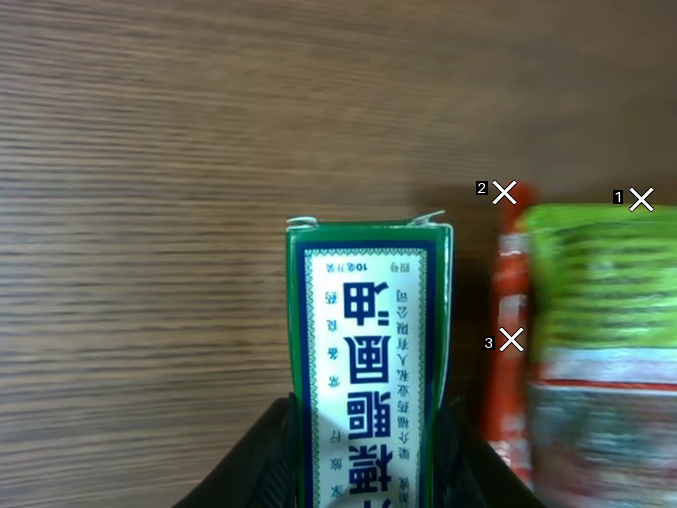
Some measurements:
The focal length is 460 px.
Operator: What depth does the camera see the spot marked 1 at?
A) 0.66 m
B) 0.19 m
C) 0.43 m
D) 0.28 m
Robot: B) 0.19 m
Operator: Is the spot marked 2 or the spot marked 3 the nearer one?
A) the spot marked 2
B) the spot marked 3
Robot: B) the spot marked 3
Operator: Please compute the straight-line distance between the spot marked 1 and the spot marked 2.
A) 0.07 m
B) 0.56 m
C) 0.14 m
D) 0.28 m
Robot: A) 0.07 m
